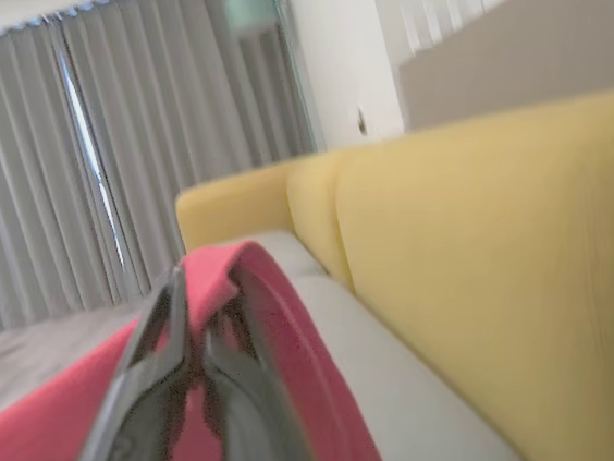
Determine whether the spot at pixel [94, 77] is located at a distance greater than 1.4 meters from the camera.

yes

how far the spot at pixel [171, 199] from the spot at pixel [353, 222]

about 2.40 meters

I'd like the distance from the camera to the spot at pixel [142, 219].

about 3.55 meters

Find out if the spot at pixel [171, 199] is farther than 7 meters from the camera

no

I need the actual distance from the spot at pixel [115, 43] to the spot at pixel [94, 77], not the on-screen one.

about 0.27 meters

